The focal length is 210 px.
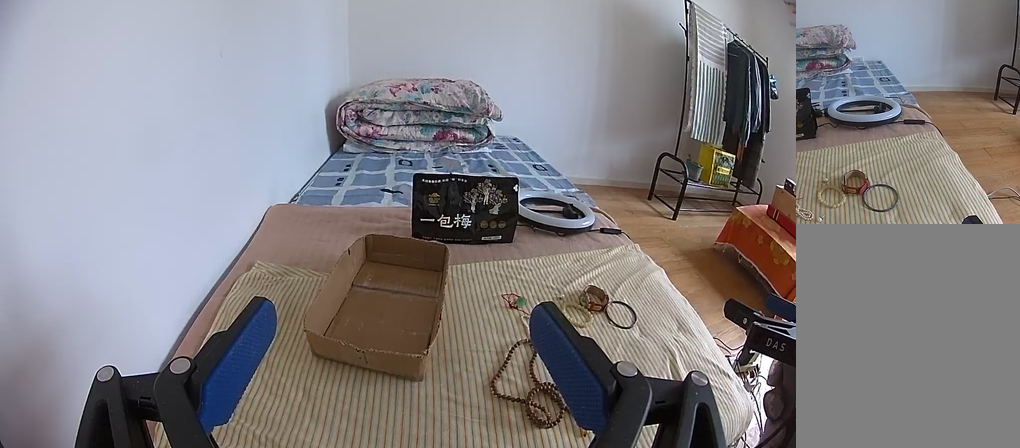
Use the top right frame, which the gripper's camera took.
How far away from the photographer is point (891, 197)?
39.3 centimetres

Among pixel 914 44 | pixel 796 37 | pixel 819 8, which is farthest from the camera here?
pixel 914 44

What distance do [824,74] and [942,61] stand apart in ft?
3.688

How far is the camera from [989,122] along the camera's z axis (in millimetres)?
1546

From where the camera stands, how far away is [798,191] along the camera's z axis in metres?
0.375

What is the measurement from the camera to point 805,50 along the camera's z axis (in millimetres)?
1167

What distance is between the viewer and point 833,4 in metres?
1.511

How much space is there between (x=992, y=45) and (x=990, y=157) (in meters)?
1.360

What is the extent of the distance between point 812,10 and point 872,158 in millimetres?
1515

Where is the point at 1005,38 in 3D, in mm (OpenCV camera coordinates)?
(1049, -803, 2016)

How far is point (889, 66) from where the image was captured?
1867mm

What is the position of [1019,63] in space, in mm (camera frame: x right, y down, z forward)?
(1120, -517, 1897)

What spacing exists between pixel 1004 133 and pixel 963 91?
0.831 meters

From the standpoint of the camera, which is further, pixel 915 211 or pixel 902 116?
pixel 902 116

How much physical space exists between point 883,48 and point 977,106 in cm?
94.2

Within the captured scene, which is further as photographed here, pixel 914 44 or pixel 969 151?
pixel 914 44

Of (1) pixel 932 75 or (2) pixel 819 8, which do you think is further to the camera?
(1) pixel 932 75

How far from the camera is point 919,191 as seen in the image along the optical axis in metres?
0.412

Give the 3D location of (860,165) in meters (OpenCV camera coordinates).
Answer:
(-0.108, 0.122, 0.473)

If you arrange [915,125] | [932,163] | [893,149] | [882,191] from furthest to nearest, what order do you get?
[915,125]
[893,149]
[932,163]
[882,191]

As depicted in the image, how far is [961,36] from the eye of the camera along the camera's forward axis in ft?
6.269

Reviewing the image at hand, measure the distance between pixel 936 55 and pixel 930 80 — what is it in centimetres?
25.4

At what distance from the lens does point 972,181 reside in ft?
1.517
